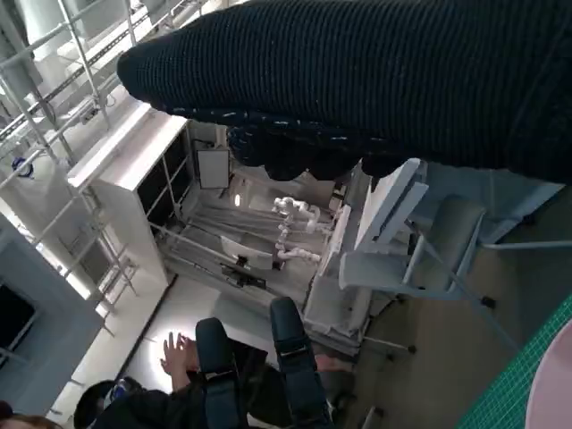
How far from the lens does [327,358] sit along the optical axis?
13.372 ft

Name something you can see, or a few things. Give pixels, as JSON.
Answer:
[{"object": "glove", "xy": [375, 81]}]

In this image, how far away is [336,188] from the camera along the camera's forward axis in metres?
4.157

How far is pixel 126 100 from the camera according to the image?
3.181m

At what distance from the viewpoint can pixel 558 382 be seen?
0.288 meters
